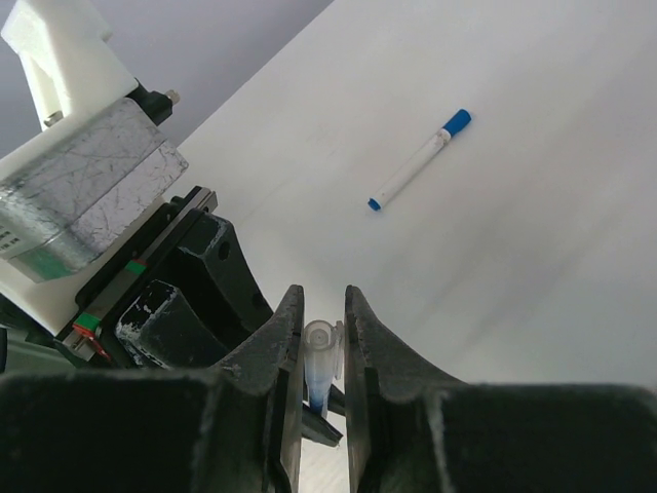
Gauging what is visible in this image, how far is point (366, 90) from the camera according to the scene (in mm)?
514

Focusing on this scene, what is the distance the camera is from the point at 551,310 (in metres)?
0.313

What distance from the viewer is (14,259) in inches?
3.76

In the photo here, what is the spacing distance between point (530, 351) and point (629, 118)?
0.238m

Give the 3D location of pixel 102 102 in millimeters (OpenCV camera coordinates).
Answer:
(-57, -36, 98)

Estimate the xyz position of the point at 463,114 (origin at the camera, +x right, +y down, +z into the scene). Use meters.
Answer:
(0.140, -0.140, 0.423)

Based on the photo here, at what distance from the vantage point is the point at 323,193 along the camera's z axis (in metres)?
0.461

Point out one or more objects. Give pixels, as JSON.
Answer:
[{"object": "whitish tube", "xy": [321, 349]}]

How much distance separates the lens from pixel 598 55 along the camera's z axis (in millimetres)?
406

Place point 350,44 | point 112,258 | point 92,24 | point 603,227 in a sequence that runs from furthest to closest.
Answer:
point 350,44 > point 603,227 > point 112,258 > point 92,24

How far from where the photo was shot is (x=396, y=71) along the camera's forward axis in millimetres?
509

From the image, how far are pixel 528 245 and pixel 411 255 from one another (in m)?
0.102

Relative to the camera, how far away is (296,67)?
0.597m

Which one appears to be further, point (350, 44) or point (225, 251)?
point (350, 44)

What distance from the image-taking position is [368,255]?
40.1 cm

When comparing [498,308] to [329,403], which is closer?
[329,403]

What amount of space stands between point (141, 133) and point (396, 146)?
382mm

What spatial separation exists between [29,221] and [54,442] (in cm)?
6.8
